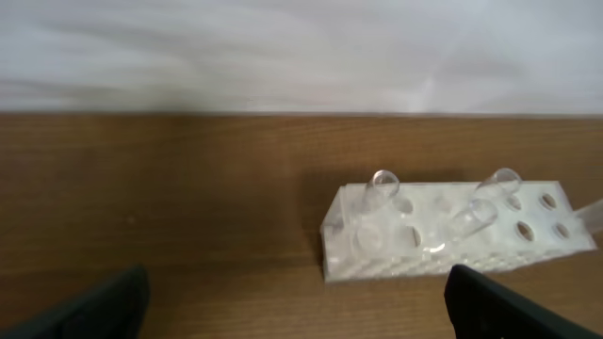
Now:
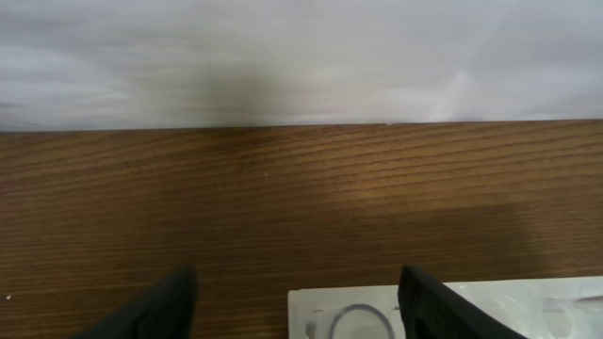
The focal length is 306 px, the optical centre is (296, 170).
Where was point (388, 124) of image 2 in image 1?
[381, 113]
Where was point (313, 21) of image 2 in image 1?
[341, 42]
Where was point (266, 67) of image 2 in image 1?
[305, 70]
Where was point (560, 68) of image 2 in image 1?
[491, 78]
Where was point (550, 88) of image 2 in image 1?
[487, 91]
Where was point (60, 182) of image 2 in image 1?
[152, 146]
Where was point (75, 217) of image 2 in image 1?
[167, 170]
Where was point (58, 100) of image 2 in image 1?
[153, 87]
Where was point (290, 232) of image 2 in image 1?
[318, 181]
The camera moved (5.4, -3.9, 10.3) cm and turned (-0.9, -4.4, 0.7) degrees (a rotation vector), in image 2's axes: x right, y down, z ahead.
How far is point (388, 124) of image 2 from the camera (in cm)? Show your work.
In image 1: (381, 113)
Lens distortion: small
With the camera's turn undone = (381, 113) rotated by (0.9, 4.4, -0.7) degrees = (406, 105)
Parallax in y = 105 - 124 = -19 px
Pixels from centre = 105 - 170 = -65 px
Depth = (focal length * move down - pixels from centre * move ahead) / parallax = (306 * (-3.9) - (-65) * 10.3) / (-19) = (-1193.4 - (-669.5)) / (-19) = -523.9 / (-19) = 27.6 cm
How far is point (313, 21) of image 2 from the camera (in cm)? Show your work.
In image 1: (341, 42)
Lens distortion: small
With the camera's turn undone = (341, 42) rotated by (0.9, 4.4, -0.7) degrees = (364, 34)
Parallax in x = 364 - 313 = 51 px
Pixels from centre = 364 - 296 = 68 px
Depth = (focal length * move right - pixels from centre * move ahead) / parallax = (306 * 5.4 - 68 * 10.3) / 51 = (1652.4 - 700.4) / 51 = 952 / 51 = 18.7 cm
